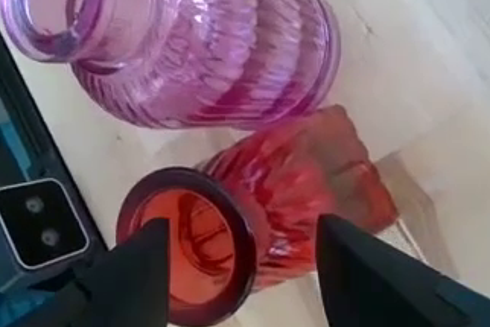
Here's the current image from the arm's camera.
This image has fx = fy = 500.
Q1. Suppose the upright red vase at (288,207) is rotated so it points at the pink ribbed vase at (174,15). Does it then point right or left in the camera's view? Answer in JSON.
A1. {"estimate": "left"}

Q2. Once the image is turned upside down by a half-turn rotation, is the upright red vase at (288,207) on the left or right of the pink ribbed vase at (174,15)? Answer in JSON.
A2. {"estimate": "left"}

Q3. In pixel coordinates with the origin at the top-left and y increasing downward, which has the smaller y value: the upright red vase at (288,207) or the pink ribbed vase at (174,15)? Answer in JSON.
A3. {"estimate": "the pink ribbed vase"}

